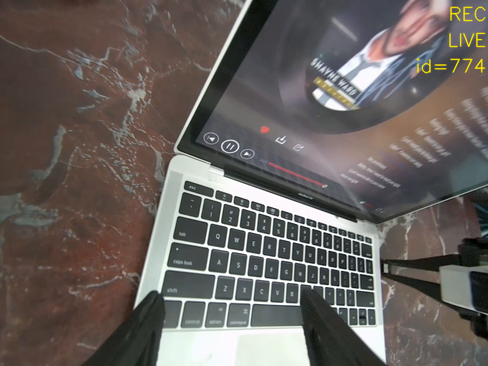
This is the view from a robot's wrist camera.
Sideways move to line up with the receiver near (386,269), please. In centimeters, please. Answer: Lining my fingers up with the receiver near (386,269) takes a sideways move of 22.4 centimeters to the right.
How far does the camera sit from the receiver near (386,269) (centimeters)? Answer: The camera sees the receiver near (386,269) at a depth of 29.6 centimeters.
